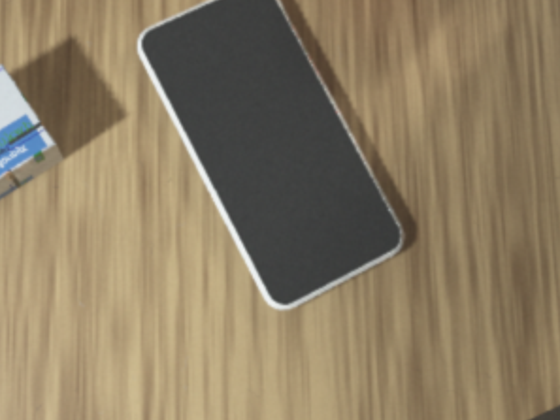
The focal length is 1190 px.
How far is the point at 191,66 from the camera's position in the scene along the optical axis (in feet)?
1.95

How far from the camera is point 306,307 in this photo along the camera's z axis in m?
0.59

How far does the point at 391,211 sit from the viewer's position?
0.59 m

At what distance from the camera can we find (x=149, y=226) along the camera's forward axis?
0.59 m

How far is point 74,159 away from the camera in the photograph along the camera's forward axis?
0.59 meters

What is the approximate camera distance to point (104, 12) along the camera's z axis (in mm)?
605

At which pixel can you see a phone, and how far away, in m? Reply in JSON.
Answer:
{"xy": [270, 144], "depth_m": 0.591}
